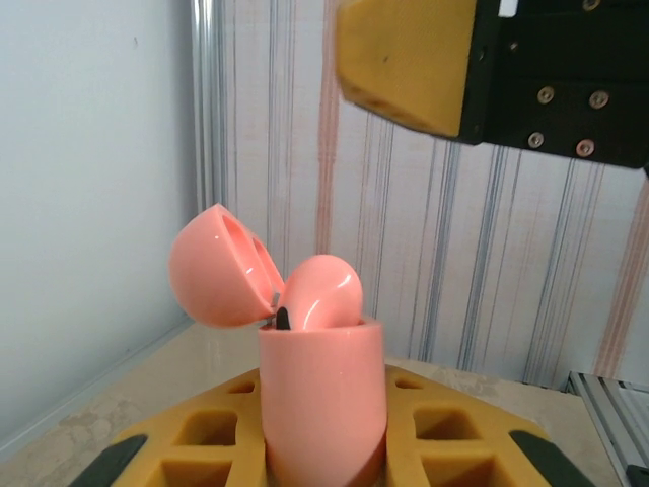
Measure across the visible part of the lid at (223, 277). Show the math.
True span ~ 2.4 cm
Edges: (192, 220), (248, 323)
Apparent span = sqrt((248 - 192)**2 + (323 - 220)**2) = 117 px
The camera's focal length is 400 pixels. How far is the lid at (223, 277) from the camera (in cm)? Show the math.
Depth = focal length * true span / apparent span = 400 * 2.4 / 117 = 8.2 cm
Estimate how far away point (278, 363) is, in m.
0.063
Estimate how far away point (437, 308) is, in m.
0.760
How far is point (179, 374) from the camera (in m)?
0.649
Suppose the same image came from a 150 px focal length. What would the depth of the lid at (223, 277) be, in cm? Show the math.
Depth = focal length * true span / apparent span = 150 * 2.4 / 117 = 3.1 cm
